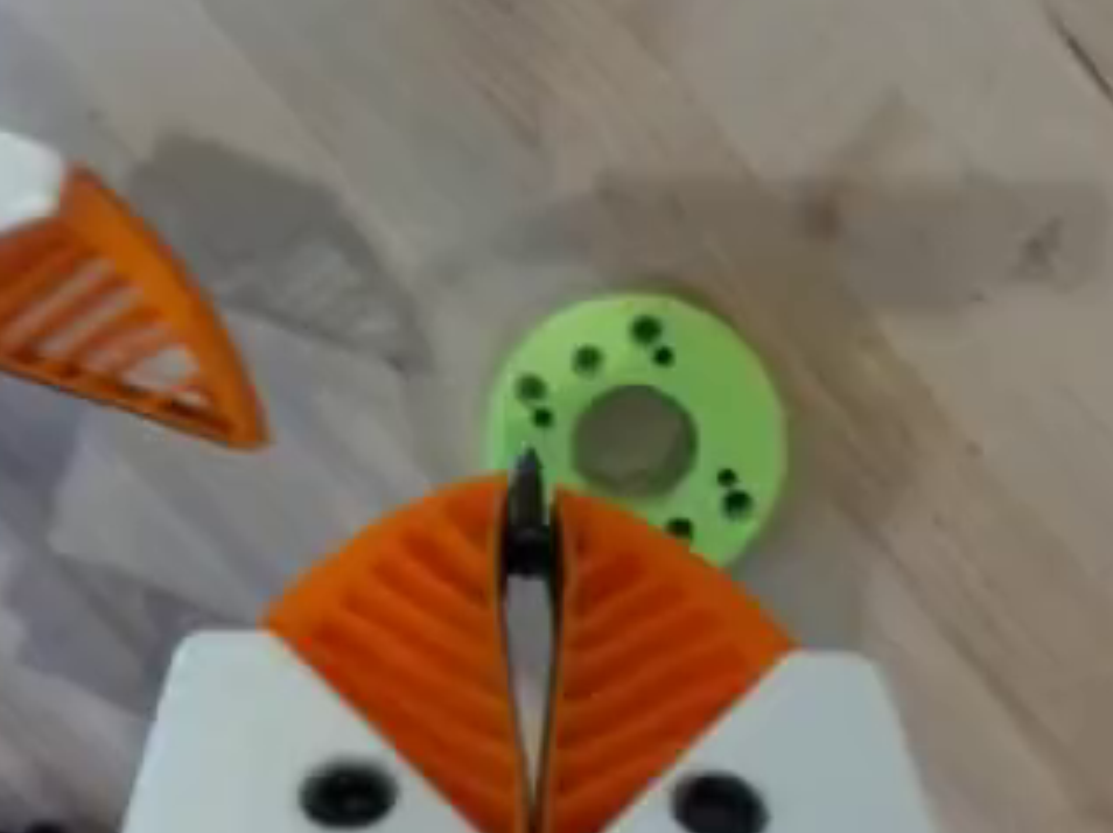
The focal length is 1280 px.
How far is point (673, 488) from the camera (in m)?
0.388
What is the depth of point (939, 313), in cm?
38.2
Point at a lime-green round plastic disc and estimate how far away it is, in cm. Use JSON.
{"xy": [631, 351], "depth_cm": 37.7}
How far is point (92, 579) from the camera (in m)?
0.423
